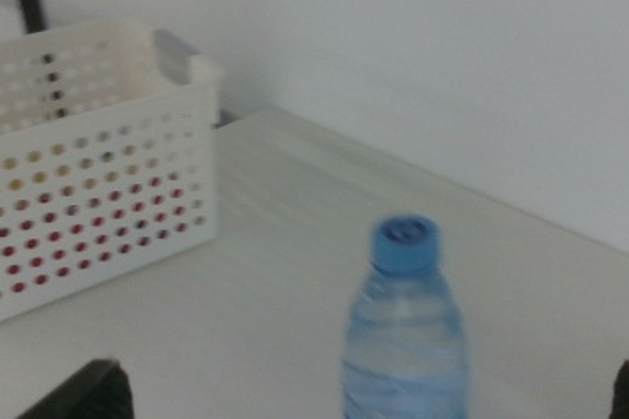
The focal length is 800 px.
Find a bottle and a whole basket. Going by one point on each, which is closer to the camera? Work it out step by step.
Bottle: at (407, 368), depth ≈ 36.5 cm
Whole basket: at (16, 172), depth ≈ 53.1 cm
Comparison: 36.5 < 53.1
Closer to the camera: bottle
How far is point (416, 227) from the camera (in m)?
0.35
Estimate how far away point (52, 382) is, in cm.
53.1
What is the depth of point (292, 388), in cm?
50.8
